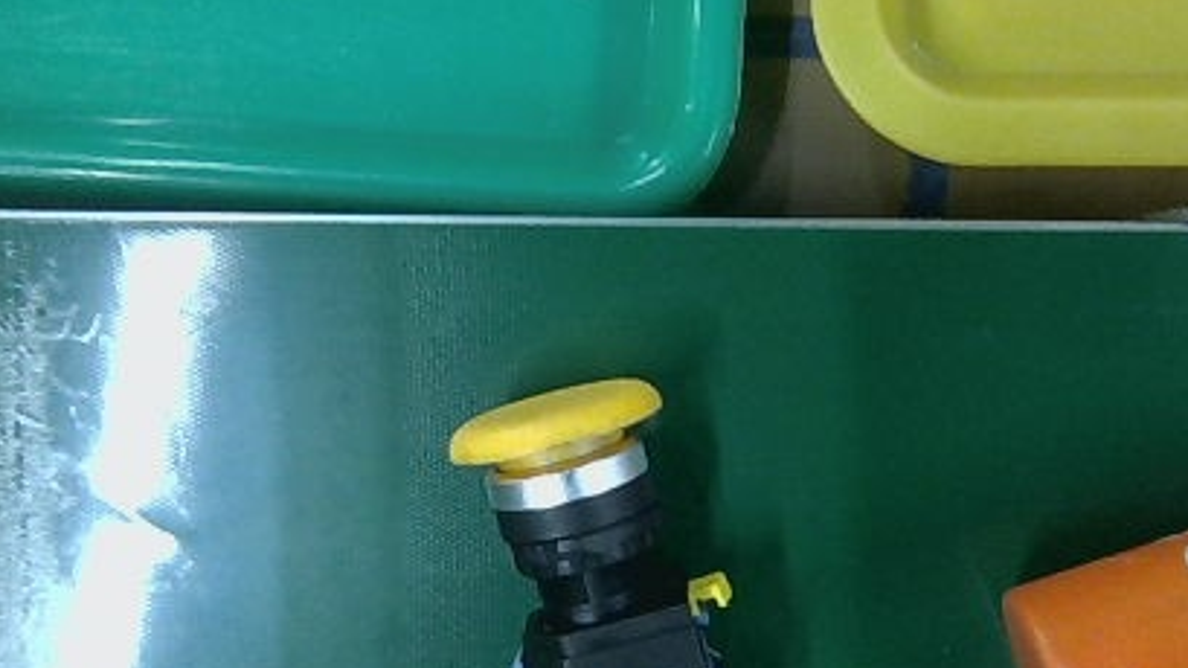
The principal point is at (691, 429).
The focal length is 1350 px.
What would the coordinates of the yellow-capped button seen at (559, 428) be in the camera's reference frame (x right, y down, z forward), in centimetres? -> (-2.2, 0.0, 22.8)
